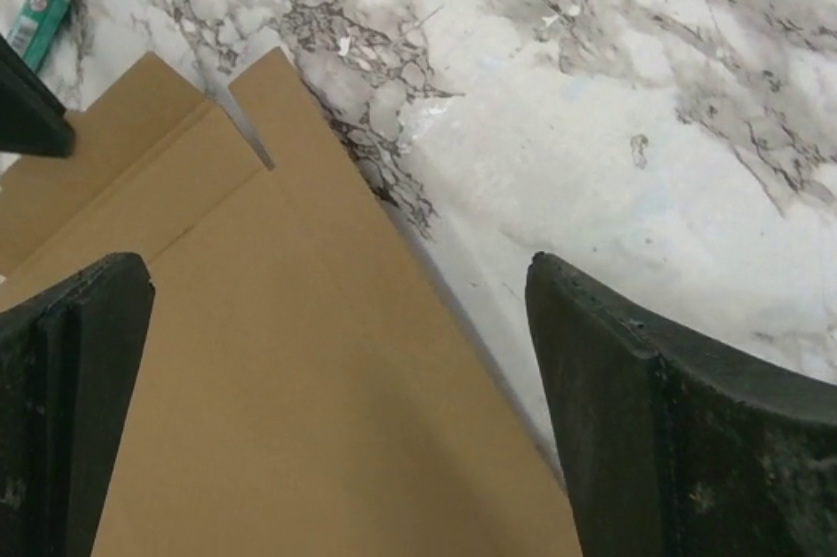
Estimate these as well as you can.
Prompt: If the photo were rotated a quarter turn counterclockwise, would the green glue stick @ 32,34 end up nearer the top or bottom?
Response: bottom

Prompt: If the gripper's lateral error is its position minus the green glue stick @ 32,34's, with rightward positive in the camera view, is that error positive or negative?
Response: positive

